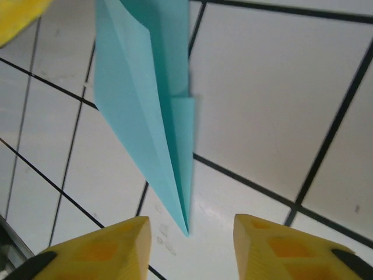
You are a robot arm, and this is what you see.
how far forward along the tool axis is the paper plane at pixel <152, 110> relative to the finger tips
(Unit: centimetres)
10.0 centimetres.
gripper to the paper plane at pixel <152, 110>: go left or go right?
Left.
